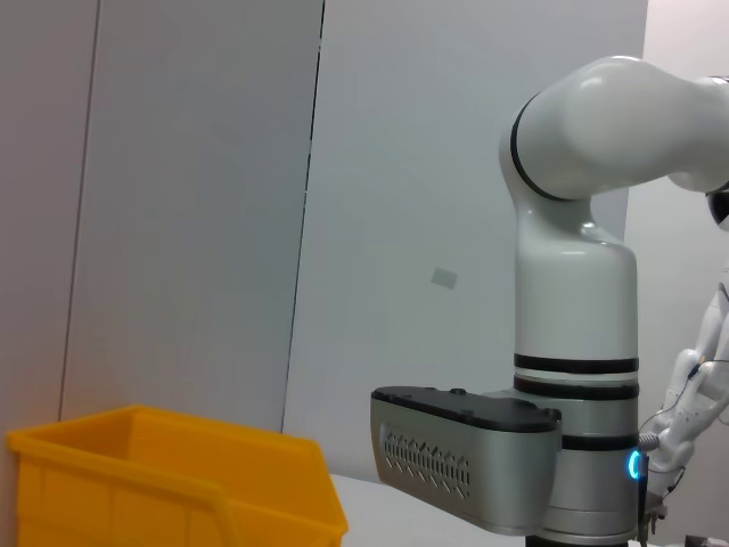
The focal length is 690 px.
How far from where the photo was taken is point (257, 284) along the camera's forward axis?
83.1 centimetres

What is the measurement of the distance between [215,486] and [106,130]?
0.30 metres

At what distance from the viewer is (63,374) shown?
547mm

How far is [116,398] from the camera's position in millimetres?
610

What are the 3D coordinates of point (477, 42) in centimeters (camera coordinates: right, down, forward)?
(14.7, -28.6, 85.3)

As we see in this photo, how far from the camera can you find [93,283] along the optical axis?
0.57 metres

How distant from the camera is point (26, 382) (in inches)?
20.19

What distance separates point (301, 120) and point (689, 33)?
1985 mm

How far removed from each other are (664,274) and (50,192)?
90.43 inches

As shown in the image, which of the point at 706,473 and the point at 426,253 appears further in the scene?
the point at 706,473

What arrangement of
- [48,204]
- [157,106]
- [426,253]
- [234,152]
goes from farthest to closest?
[426,253], [234,152], [157,106], [48,204]

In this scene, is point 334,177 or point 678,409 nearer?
point 334,177

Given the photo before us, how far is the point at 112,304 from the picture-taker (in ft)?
1.94

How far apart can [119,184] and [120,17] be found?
5.28 inches

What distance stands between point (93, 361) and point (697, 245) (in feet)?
7.50

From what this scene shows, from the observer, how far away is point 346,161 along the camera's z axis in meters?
0.91

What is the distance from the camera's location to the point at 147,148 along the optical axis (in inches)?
24.28

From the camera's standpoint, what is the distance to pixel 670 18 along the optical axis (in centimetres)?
236.2

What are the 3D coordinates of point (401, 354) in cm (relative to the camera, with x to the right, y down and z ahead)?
(5.6, 10.0, 88.2)

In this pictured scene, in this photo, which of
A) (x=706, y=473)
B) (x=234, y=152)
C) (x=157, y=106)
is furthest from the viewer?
(x=706, y=473)

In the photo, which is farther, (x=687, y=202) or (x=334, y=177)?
(x=687, y=202)

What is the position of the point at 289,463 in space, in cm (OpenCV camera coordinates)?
(-5.4, 15.0, 56.0)

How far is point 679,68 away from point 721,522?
4.983 feet
